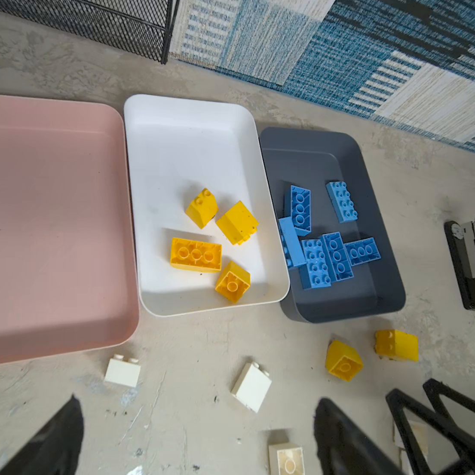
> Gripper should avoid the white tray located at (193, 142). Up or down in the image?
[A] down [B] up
A
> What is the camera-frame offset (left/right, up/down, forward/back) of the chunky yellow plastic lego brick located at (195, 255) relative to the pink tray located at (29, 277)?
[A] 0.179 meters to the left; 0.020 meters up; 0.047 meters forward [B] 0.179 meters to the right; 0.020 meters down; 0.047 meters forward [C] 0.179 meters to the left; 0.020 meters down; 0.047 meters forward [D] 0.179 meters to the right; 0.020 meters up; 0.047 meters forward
D
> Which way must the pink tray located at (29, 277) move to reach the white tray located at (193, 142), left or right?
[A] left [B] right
B
